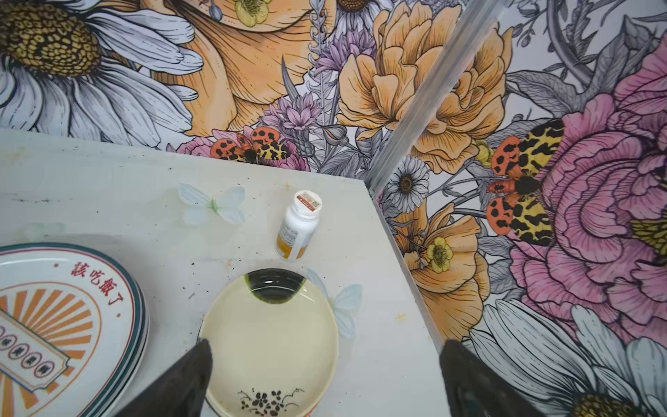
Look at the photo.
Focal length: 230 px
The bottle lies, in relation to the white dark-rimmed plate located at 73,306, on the right side of it in the image.
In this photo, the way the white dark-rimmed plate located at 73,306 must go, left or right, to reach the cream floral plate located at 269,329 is right.
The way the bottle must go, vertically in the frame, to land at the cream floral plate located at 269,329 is down.
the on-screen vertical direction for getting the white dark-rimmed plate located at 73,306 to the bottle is up
